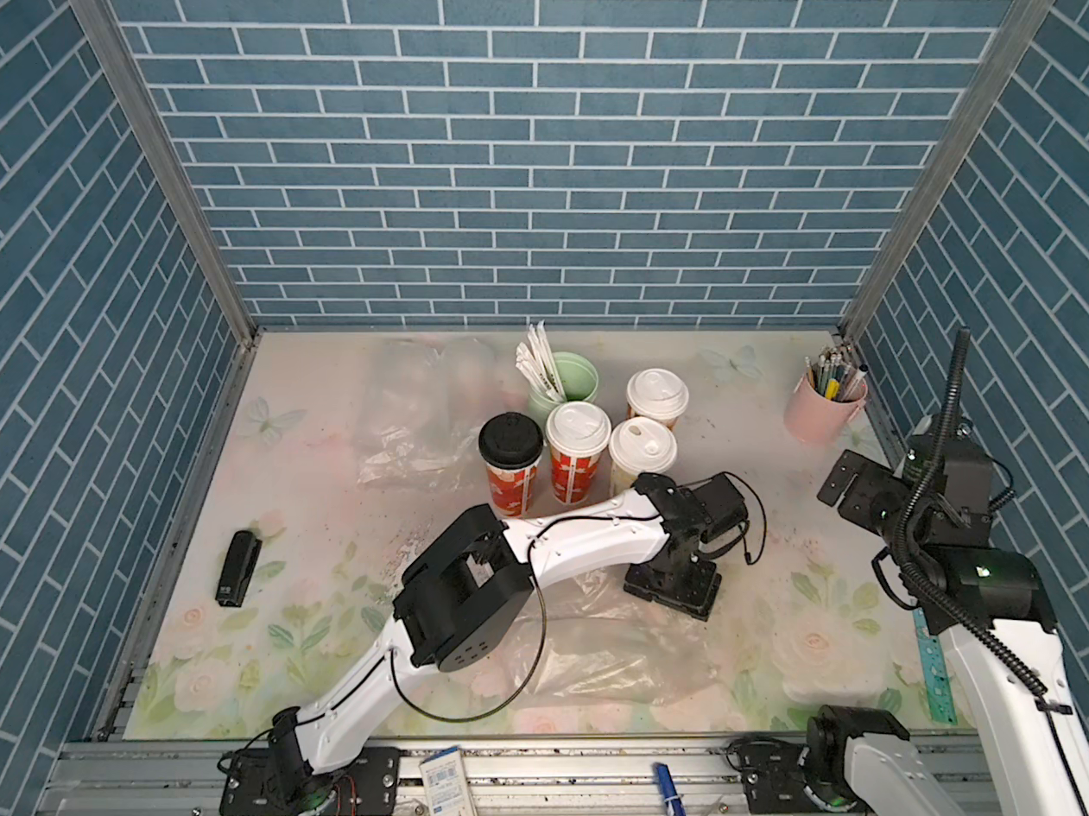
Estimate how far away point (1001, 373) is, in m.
0.890
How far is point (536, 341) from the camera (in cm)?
95.6
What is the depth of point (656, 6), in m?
0.817
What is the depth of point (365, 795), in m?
0.738
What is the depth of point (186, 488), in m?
1.061
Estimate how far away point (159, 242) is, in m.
0.994
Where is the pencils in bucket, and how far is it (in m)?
(839, 374), 0.966 m
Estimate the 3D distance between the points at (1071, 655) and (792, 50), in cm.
85.1
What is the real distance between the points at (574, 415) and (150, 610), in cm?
68.3
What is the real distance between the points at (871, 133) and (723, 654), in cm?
79.6
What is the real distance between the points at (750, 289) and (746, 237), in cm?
12.5
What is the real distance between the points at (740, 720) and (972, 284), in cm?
70.7
